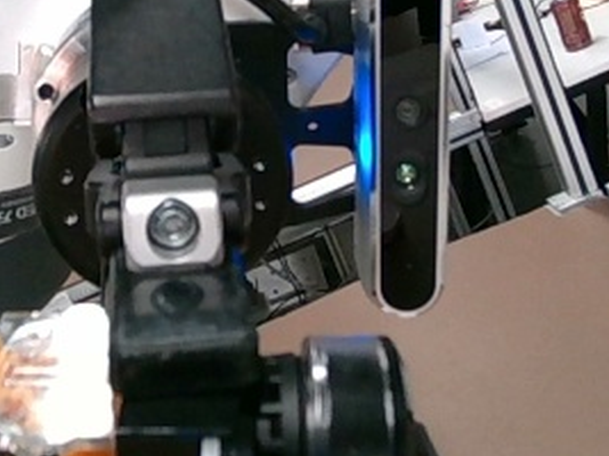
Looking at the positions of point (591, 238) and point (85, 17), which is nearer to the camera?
point (85, 17)

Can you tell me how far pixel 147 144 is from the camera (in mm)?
149

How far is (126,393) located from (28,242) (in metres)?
0.16

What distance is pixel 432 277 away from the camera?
0.23 meters

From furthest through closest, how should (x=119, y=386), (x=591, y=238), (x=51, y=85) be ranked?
(x=591, y=238) > (x=51, y=85) > (x=119, y=386)

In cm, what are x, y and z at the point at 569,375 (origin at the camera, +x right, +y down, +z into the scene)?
(27.3, 15.0, 94.9)

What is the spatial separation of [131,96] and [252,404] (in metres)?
0.06

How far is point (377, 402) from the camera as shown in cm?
13.4

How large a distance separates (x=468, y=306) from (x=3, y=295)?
37.11 inches

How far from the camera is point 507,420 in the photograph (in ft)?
3.01

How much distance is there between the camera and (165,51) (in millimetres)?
158

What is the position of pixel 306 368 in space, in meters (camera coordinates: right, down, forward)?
(0.000, 0.021, 0.138)

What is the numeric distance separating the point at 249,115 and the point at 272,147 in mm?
12

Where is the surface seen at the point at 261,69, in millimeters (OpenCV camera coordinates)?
(-11, -41, 227)

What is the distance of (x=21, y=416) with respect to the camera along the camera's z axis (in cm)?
12.2

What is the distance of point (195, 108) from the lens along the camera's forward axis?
0.15m

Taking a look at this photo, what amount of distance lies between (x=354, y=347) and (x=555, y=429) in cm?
79.0

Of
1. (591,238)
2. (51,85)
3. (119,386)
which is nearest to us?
(119,386)

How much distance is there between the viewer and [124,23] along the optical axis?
16.6cm

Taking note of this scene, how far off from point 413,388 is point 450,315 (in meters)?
0.15

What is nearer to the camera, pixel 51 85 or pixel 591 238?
pixel 51 85

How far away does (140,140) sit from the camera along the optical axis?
0.15 m
